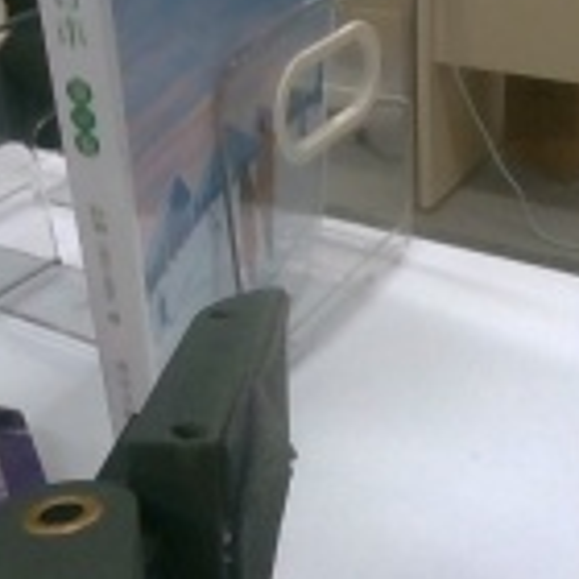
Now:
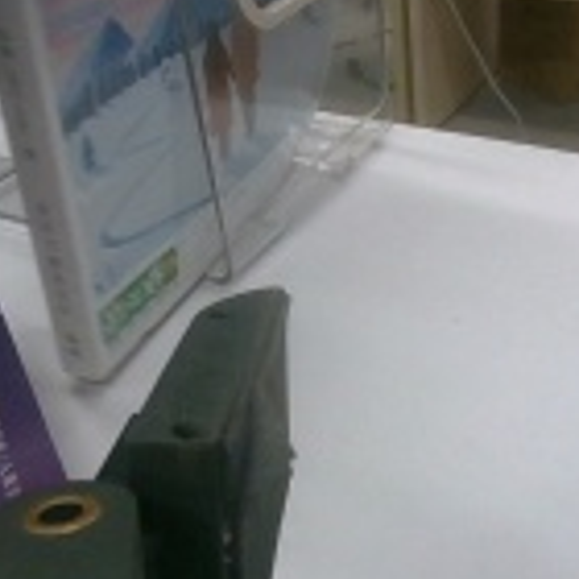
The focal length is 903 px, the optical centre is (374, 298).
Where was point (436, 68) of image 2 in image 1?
[442, 141]
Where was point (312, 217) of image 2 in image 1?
[333, 334]
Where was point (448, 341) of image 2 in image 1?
[468, 476]
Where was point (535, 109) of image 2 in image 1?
[538, 185]
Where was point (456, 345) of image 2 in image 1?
[476, 481]
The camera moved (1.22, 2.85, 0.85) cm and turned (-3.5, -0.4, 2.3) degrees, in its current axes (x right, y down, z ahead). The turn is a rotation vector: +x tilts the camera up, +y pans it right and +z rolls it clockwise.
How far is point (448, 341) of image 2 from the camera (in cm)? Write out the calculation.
Match in image 1: (468, 476)
Lens distortion: small
With the camera's turn undone = (468, 476) rotated by (3.5, 0.4, -2.3) degrees = (479, 415)
Parallax in y = 415 - 341 = 74 px
Pixels from centre = 415 - 298 = 117 px
Depth = (focal length * move down - pixels from centre * move ahead) / parallax = (903 * 2.85 - 117 * 0.85) / 74 = (2573.55 - 99.45) / 74 = 2474.1 / 74 = 33.4 cm
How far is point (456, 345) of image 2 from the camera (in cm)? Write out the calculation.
Match in image 1: (476, 481)
Lens distortion: small
With the camera's turn undone = (476, 481) rotated by (3.5, 0.4, -2.3) degrees = (487, 420)
Parallax in y = 420 - 345 = 75 px
Pixels from centre = 420 - 298 = 122 px
Depth = (focal length * move down - pixels from centre * move ahead) / parallax = (903 * 2.85 - 122 * 0.85) / 75 = (2573.55 - 103.7) / 75 = 2469.85 / 75 = 32.9 cm
